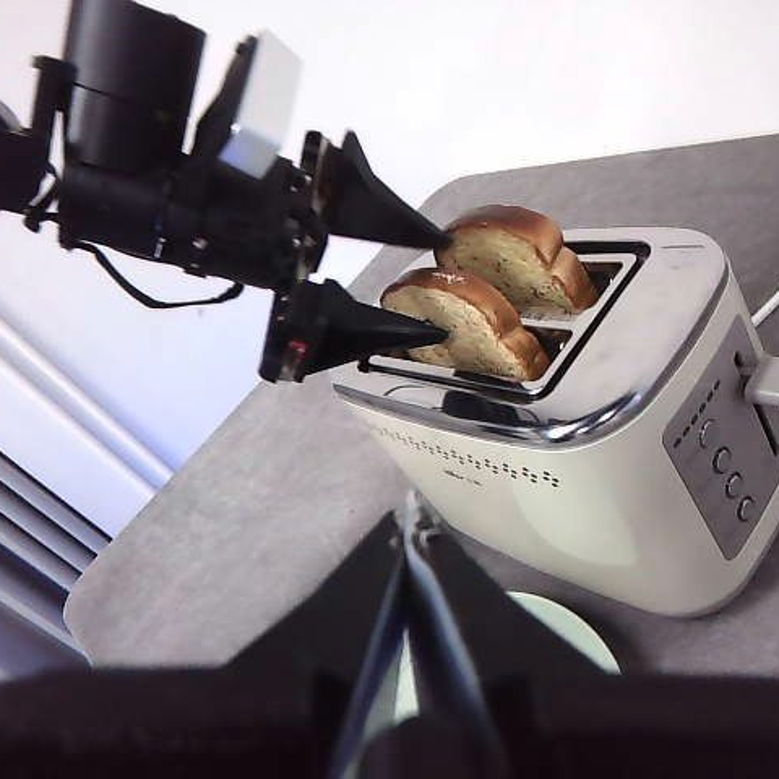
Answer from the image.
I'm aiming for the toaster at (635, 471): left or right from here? Pretty sure it's right.
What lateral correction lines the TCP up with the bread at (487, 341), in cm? Just about 4.4 centimetres to the right.
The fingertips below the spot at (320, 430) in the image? Yes.
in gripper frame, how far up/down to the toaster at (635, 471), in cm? Move the gripper 9.1 centimetres down.
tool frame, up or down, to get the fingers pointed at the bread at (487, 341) Move down.
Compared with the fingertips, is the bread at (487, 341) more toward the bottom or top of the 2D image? The bread at (487, 341) is closer to the top edge than the fingertips.
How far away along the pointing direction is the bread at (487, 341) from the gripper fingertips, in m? About 0.286 metres.
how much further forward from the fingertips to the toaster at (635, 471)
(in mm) Roughly 206 millimetres.
